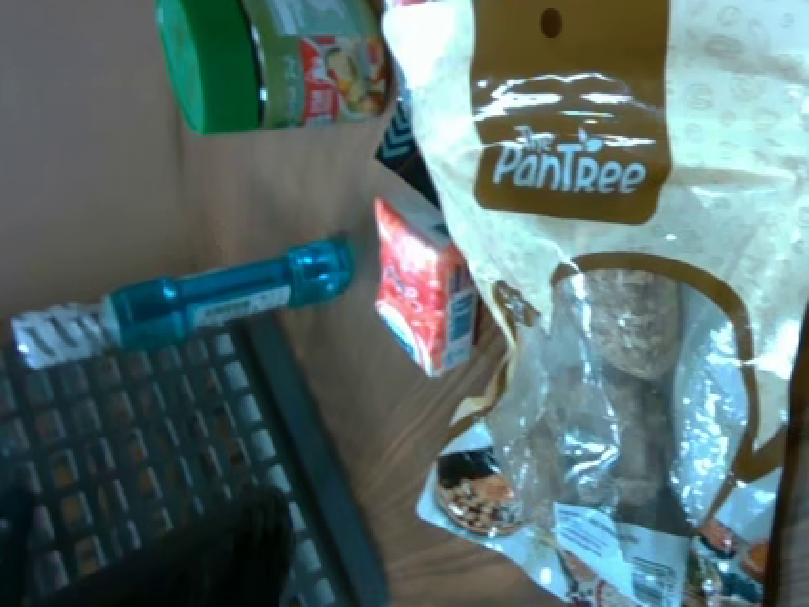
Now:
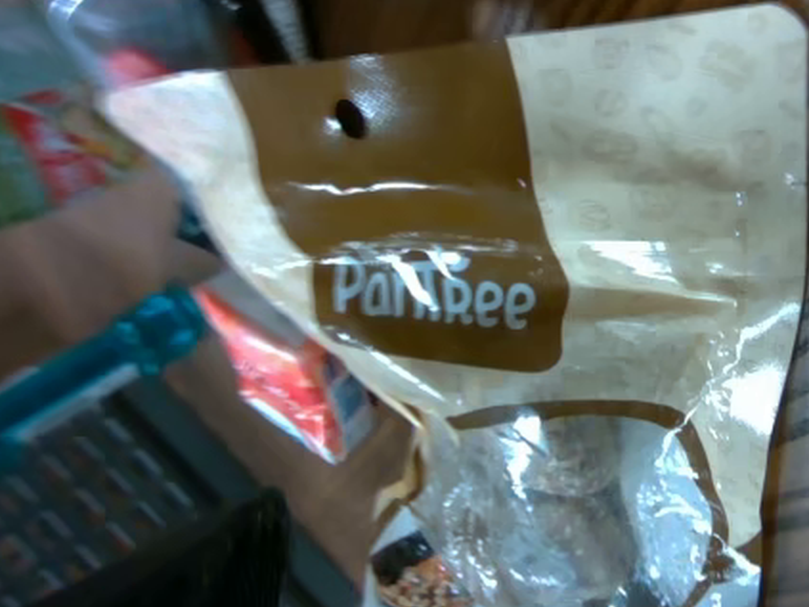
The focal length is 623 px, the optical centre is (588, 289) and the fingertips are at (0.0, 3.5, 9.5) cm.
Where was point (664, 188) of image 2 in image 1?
[755, 78]
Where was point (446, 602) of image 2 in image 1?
[489, 521]
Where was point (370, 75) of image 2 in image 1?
out of view
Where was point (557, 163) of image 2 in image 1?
[685, 56]
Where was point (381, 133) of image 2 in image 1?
[568, 33]
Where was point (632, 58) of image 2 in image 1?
out of view
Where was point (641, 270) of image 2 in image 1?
[728, 143]
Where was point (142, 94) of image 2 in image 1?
[411, 13]
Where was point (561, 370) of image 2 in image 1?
[652, 226]
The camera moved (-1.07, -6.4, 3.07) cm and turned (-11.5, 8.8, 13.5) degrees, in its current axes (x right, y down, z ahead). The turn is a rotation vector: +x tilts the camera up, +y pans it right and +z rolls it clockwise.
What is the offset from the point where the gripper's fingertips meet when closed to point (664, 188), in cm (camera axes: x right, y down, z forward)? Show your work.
Same point in image 1: (755, 78)
Lens distortion: small
Without the rotation = (755, 78) rotated by (11.5, -8.8, -13.5) degrees = (595, -91)
Parallax in y = -91 - 188 = -279 px
Pixels from centre = -91 - 289 = -380 px
Depth = (focal length * move down - pixels from centre * move ahead) / parallax = (623 * (-6.4) - (-380) * 3.07) / (-279) = (-3987.2 - (-1166.6)) / (-279) = -2820.6 / (-279) = 10.1 cm
Right of the camera = (x - centre x) * depth / focal length = (664 - 588) * 10.1 / 623 = 1.2 cm
Down from the camera = (y - centre y) * depth / focal length = (188 - 289) * 10.1 / 623 = -1.6 cm
Offset = (right, down, depth) - fingertips = (1.2, -1.6, 10.1) - (0.0, 3.5, 9.5) = (1.2, -5.1, 0.6) cm
Between the fingers? no
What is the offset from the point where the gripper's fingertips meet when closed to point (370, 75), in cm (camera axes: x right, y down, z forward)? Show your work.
Same point in image 1: out of view, so can't triangulate
Depth ~ 10.9 cm
Right of the camera = (x - centre x) * depth / focal length = (370 - 588) * 10.9 / 623 = -3.8 cm
Down from the camera = (y - centre y) * depth / focal length = (75 - 289) * 10.9 / 623 = -3.7 cm
Offset = (right, down, depth) - fingertips = (-3.8, -3.7, 10.9) - (0.0, 3.5, 9.5) = (-3.8, -7.2, 1.4) cm
Between the fingers? no
